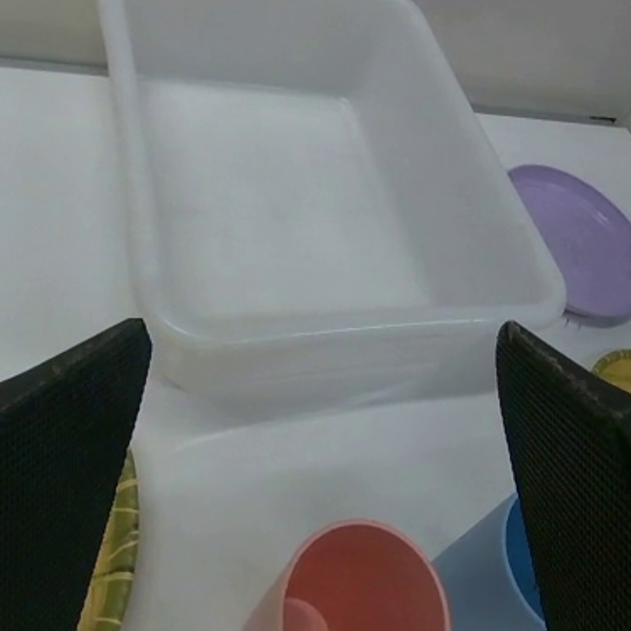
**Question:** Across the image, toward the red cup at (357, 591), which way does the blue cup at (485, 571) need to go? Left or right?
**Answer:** Left.

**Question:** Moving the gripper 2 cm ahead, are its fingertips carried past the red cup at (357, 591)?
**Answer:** Yes.

